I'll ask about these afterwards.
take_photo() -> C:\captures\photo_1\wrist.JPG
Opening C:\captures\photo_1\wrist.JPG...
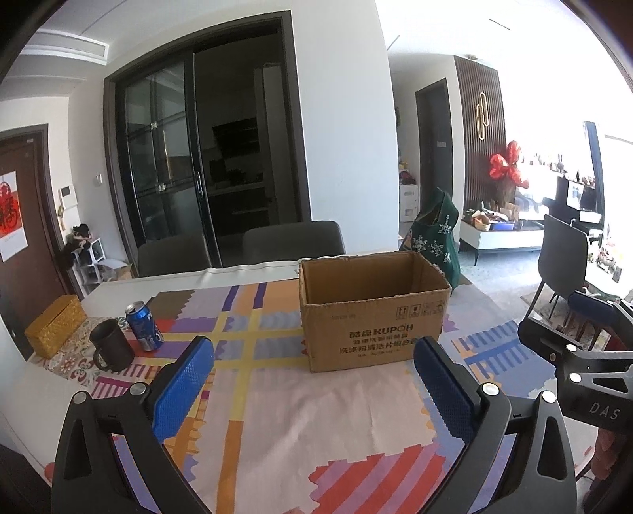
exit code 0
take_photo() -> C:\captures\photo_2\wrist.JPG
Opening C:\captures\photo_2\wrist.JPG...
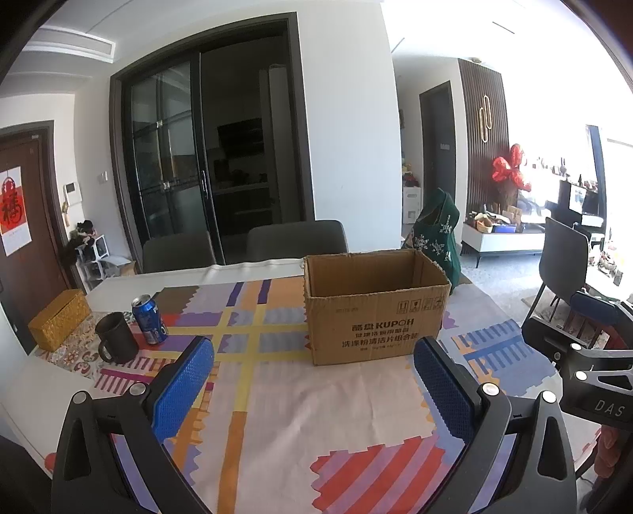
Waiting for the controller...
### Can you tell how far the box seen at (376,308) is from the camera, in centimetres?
About 34.5 cm.

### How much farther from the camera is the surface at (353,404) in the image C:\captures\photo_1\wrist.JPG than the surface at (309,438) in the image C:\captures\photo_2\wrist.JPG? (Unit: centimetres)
4.9 cm.

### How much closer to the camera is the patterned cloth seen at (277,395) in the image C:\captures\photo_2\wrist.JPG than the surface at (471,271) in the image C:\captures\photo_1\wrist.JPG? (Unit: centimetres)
168.2 cm.

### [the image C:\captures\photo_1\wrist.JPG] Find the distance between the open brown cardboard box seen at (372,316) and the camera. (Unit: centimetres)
About 33.3 cm.

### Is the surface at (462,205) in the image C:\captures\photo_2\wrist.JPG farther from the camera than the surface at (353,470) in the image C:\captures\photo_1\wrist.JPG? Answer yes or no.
Yes.

